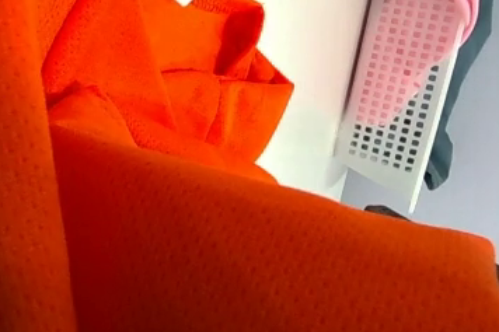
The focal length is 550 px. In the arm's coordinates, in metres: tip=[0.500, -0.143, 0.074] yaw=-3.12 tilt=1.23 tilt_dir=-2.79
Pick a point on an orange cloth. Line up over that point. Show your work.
Orange cloth: pixel (138, 310)
Going straight down, the gripper lands at: (64, 180)
Offset right in the picture: about -0.066 m (measured parallel to the ground, though from here the point appears right of the landing spot)
Offset up in the picture: about 0.040 m (measured parallel to the ground, though from here the point appears below the landing spot)
Picture right, in the arm's axes = (cos(yaw), sin(yaw)) = (cos(-3.12), sin(-3.12)) = (-1.000, -0.022)
Picture up, in the arm's axes = (-sin(yaw), cos(yaw)) = (0.022, -1.000)
Move = offset right * picture right + offset up * picture up = -0.066 * (-1.000, -0.022) + 0.040 * (0.022, -1.000) = (0.067, -0.039) m
Target = tip + move = (0.500, -0.143) + (0.067, -0.039) = (0.567, -0.182) m
Distance to move = sqrt(0.067^2 + (-0.039)^2) = 0.078 m
Lined up before moving (within 0.02 m)? 0.078 >= 0.02, so no
